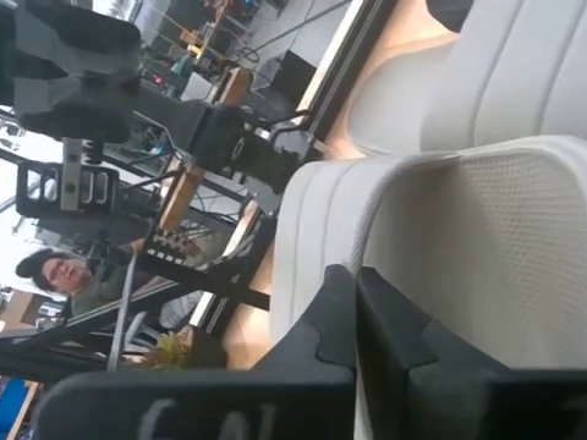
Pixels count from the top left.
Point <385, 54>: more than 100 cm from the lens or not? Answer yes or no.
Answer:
No.
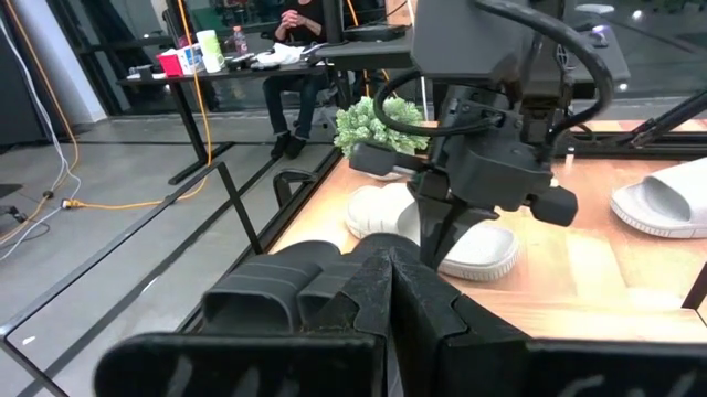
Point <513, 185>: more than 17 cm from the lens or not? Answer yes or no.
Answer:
Yes.
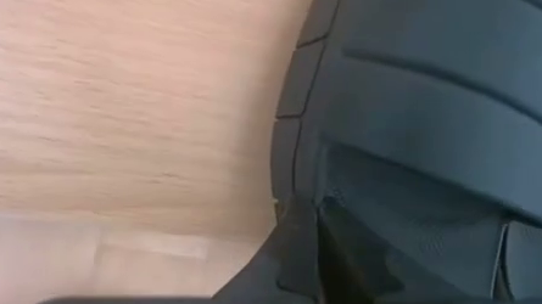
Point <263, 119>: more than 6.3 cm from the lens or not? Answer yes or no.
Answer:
Yes.
